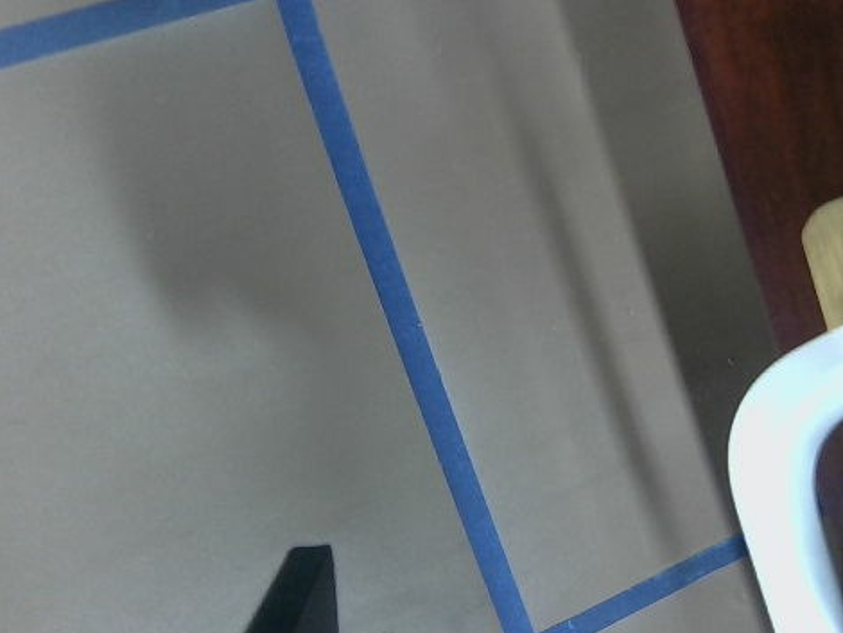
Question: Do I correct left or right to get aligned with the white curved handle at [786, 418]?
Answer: The answer is right.

